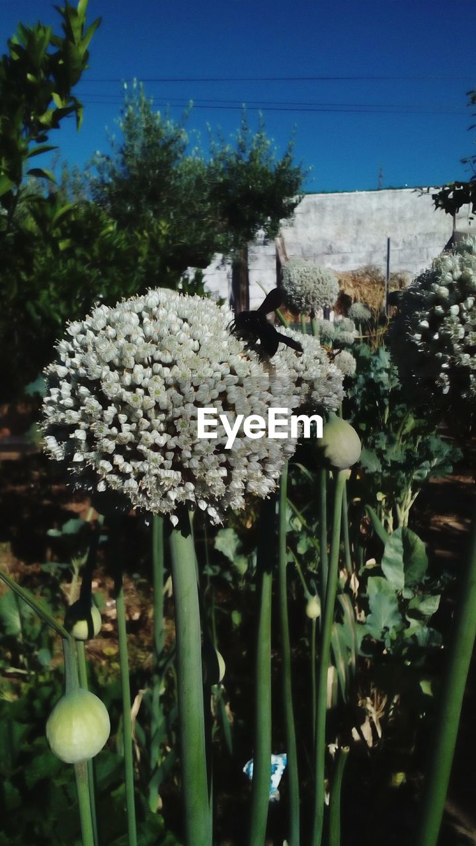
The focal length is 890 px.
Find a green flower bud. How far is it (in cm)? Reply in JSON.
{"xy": [78, 727], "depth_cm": 28.7}
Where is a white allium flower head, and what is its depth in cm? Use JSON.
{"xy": [162, 398], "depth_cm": 29.9}
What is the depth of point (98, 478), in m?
0.316
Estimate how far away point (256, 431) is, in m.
0.320
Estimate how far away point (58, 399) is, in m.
0.323
